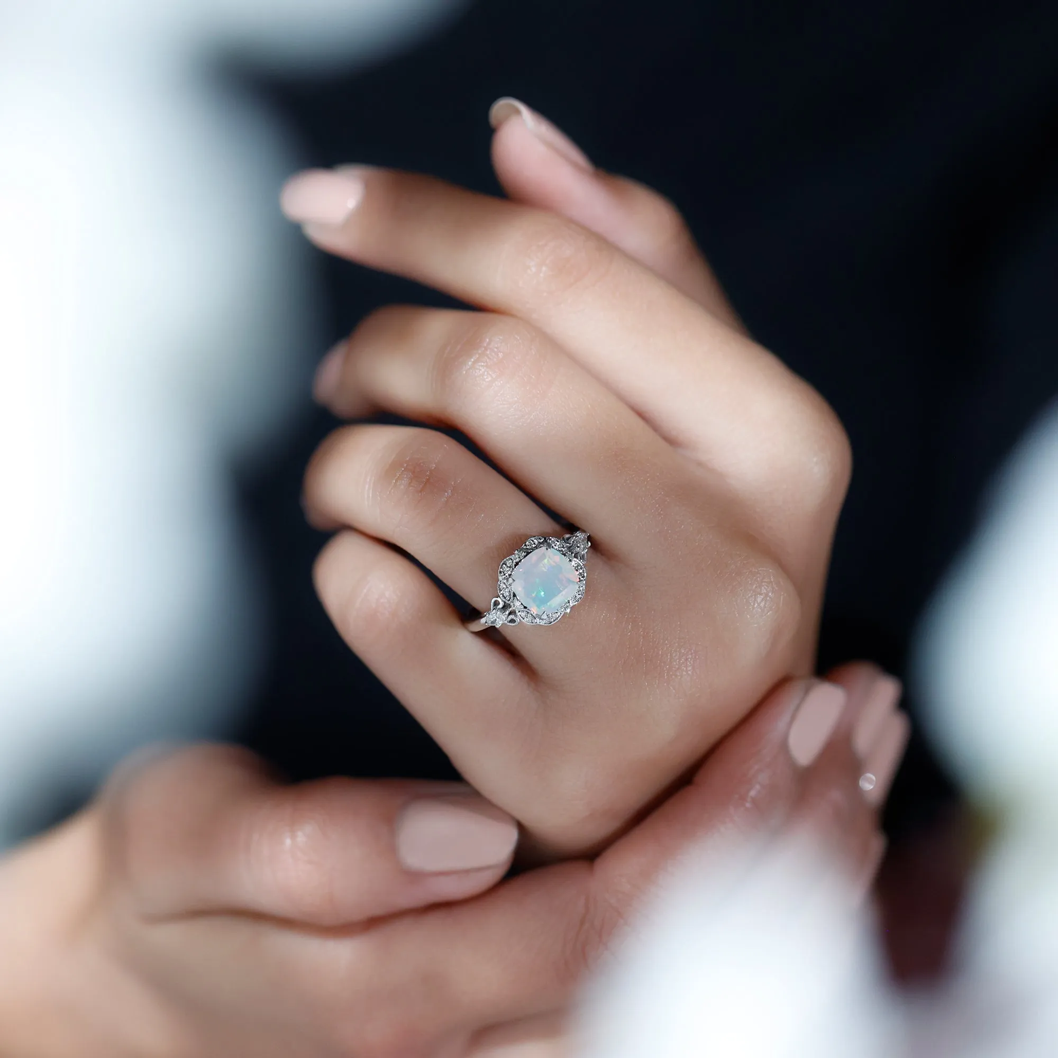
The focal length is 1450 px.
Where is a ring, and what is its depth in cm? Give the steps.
Pixel: (537, 582)
Opposite edges: (471, 630), (589, 540)
Apparent size = sqrt((589 - 471)^2 + (630 - 540)^2) = 148 px
Actual size ≈ 1.9 cm
Distance from the camera = focal length * actual size / apparent size = 1450 * 1.9 / 148 = 18.6 cm
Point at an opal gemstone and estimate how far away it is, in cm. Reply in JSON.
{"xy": [545, 581], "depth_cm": 18.3}
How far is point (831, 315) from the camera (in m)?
0.26
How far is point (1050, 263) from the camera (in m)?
0.25
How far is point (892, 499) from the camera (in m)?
0.26
